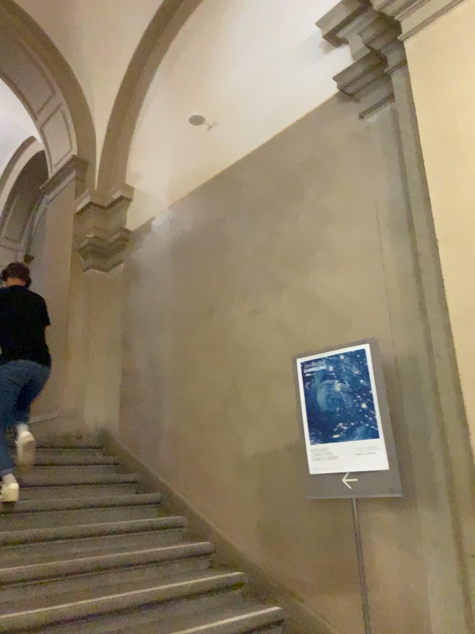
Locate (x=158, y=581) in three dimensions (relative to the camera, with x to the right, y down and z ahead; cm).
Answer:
(-47, 155, 307)

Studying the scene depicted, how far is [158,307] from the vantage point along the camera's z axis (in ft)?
15.3

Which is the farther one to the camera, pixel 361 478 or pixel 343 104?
pixel 343 104

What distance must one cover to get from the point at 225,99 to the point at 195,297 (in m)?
1.71

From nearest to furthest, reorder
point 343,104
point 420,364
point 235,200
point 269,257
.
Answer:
point 420,364 < point 343,104 < point 269,257 < point 235,200

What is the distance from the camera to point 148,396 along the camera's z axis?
452 centimetres

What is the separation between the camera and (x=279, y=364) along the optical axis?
11.3 ft

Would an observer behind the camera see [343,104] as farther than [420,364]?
Yes

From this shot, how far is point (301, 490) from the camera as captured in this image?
3.07 metres

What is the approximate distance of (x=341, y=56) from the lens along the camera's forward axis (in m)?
3.49

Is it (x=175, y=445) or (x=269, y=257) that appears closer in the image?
(x=269, y=257)

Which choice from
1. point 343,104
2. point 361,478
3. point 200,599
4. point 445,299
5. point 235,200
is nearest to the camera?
point 445,299

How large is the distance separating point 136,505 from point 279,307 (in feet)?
5.82

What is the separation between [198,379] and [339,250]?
1536mm

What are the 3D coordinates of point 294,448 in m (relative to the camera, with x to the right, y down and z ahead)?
(0.34, 0.80, 3.19)

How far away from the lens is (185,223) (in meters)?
4.59

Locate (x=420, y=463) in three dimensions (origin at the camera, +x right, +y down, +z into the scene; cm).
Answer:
(90, 73, 261)

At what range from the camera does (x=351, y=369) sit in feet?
8.51

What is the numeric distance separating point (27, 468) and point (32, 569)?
1.09 meters

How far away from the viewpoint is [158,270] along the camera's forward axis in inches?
189

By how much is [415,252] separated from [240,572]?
2233mm

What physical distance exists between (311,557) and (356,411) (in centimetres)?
101

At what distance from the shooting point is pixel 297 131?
3.72 metres
